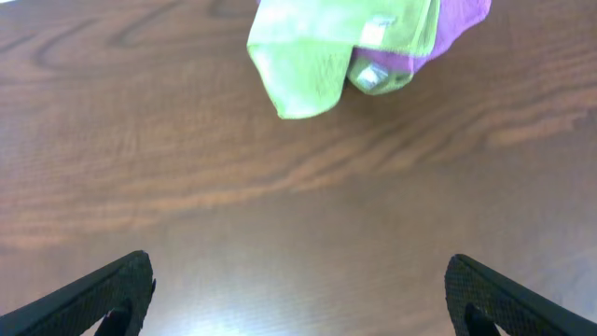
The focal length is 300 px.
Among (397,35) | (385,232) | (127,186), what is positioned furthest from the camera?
(127,186)

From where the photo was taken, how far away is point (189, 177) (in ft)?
1.137

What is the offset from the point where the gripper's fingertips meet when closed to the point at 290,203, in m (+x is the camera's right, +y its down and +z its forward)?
(-0.005, 0.006, 0.238)

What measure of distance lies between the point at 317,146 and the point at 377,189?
81 mm

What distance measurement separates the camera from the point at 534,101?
339mm

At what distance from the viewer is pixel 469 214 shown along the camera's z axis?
0.317 metres

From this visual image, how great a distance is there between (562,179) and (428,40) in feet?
0.674

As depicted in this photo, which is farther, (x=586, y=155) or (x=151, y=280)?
(x=586, y=155)

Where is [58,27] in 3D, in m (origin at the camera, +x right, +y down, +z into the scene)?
(-0.321, -0.188, 0.405)

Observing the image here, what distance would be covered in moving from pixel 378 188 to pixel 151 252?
258 mm

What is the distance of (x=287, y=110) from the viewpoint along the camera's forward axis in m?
0.344

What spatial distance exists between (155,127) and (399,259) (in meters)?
0.316

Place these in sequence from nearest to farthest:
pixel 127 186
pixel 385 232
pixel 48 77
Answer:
pixel 385 232
pixel 127 186
pixel 48 77

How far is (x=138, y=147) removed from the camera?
35.9 centimetres

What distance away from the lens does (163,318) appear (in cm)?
31.4

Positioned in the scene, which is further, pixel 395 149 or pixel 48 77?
pixel 48 77

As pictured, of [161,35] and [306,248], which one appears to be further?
[161,35]

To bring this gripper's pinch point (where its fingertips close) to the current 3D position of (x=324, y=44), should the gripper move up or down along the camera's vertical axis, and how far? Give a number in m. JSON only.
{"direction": "up", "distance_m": 0.158}

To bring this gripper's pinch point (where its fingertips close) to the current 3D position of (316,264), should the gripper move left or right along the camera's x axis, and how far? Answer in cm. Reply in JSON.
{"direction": "right", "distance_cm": 2.2}

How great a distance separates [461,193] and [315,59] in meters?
0.210

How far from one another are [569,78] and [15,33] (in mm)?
700

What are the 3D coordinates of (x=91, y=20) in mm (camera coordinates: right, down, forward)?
(-275, -198, 404)

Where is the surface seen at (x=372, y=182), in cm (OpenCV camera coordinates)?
(8.4, 1.7, 33.2)

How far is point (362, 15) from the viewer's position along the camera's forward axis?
11.67 inches

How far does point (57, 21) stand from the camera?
1.338 ft

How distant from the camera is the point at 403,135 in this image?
0.341 m

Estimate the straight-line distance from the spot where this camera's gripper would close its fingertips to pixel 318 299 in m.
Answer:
0.238
